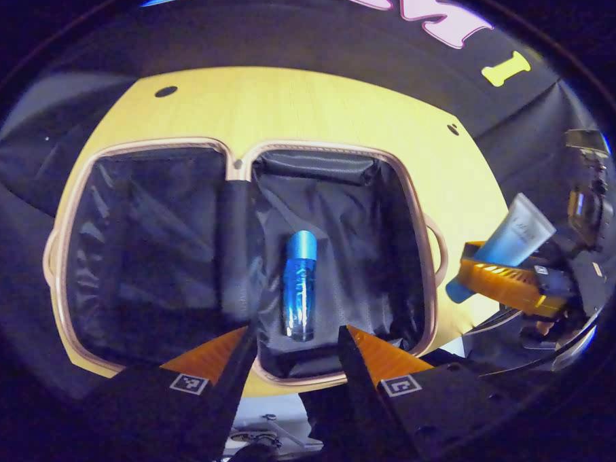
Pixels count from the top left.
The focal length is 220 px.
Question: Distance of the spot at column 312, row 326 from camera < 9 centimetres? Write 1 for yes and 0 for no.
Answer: 0

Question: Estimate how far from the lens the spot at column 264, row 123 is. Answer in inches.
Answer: 14

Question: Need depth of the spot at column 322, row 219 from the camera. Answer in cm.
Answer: 28

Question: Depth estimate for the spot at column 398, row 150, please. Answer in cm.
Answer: 42

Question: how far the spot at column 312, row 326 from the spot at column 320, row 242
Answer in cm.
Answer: 12

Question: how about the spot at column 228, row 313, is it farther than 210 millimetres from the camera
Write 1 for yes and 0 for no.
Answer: 0

